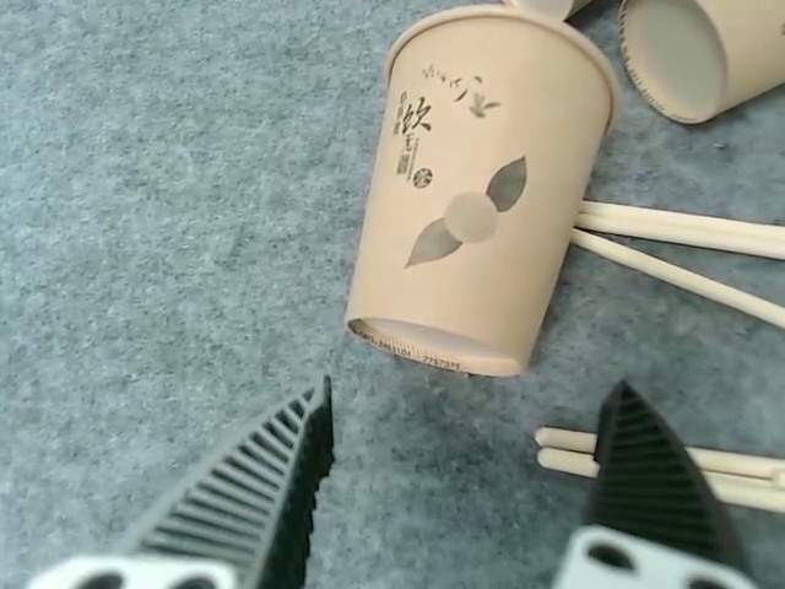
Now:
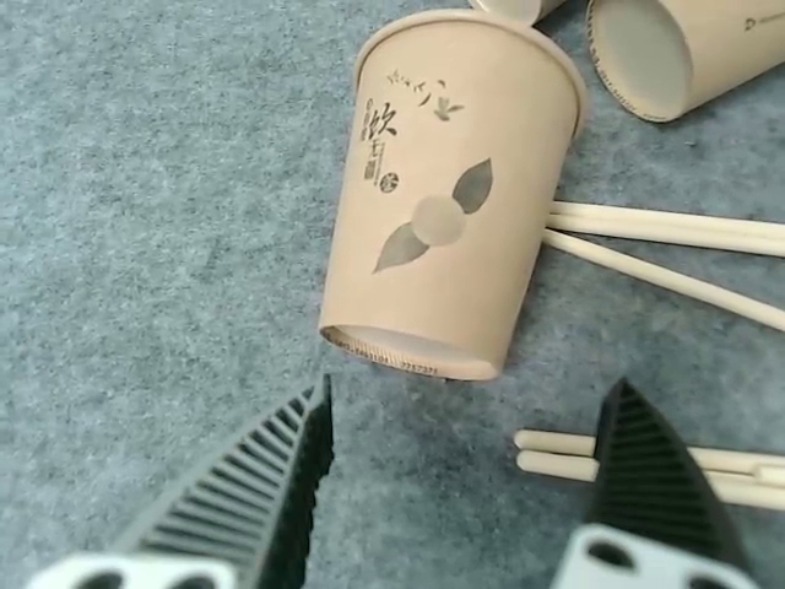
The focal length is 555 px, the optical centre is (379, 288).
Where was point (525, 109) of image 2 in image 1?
[561, 108]
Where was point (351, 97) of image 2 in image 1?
[378, 88]
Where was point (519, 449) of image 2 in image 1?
[539, 446]
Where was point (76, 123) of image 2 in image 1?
[102, 106]
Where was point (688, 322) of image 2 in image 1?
[712, 325]
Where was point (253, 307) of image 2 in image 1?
[277, 295]
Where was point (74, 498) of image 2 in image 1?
[98, 478]
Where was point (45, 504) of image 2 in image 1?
[70, 483]
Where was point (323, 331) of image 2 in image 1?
[349, 323]
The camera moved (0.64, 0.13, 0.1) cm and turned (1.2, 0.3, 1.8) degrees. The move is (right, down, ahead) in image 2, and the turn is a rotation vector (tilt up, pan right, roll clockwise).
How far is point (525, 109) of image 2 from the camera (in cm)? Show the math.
In image 1: (561, 108)
Lens distortion: small
With the camera's turn undone = (561, 108) rotated by (-1.2, -0.3, -1.8) degrees = (551, 116)
Shift in x = 551 - 525 = 26 px
Pixels from centre = 551 - 379 = 172 px
Depth = (focal length × move right - pixels from centre × move ahead) / shift = (555 × 0.64 - 172 × 0.1) / 26 = (355.2 - 17.2) / 26 = 338 / 26 = 13.0 cm
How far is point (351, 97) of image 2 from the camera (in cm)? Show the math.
In image 1: (378, 88)
Lens distortion: small
With the camera's turn undone = (378, 88) rotated by (-1.2, -0.3, -1.8) degrees = (369, 101)
Shift in x = 369 - 351 = 18 px
Pixels from centre = 369 - 379 = -10 px
Depth = (focal length × move right - pixels from centre × move ahead) / shift = (555 × 0.64 - (-10) × 0.1) / 18 = (355.2 - (-1)) / 18 = 356.2 / 18 = 19.8 cm
